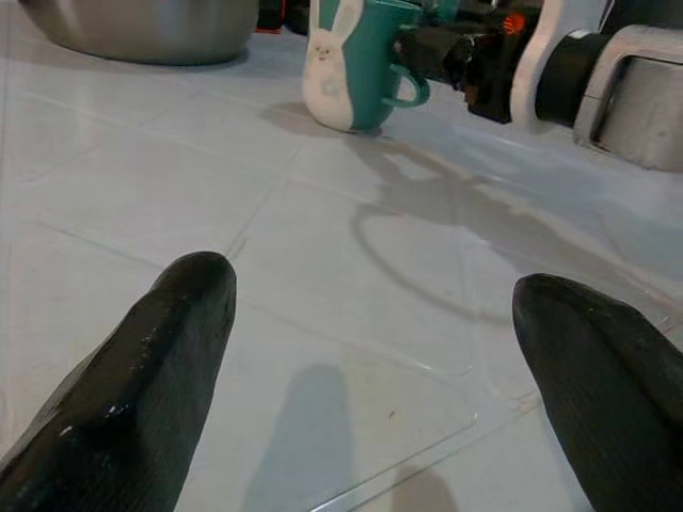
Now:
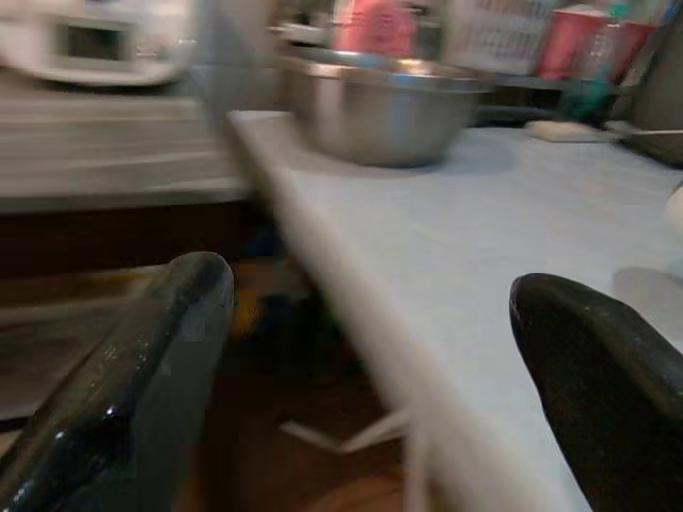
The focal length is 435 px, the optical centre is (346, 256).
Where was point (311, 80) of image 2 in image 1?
out of view
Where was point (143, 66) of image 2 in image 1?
out of view
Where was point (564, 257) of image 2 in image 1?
[298, 156]
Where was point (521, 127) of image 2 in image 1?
hidden
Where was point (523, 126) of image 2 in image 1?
hidden
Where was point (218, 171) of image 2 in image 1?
out of view
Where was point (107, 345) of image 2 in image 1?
on the gripper
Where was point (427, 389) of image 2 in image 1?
out of view
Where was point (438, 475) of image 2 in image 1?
out of view
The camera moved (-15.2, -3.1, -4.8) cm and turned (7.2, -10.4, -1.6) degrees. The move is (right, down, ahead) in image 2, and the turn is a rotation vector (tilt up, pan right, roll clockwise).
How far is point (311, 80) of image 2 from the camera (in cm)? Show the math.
In image 1: out of view, so can't triangulate
Depth by eye: about 44.2 cm
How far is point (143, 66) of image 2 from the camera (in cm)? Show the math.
In image 1: out of view, so can't triangulate
Depth by eye: about 64.7 cm
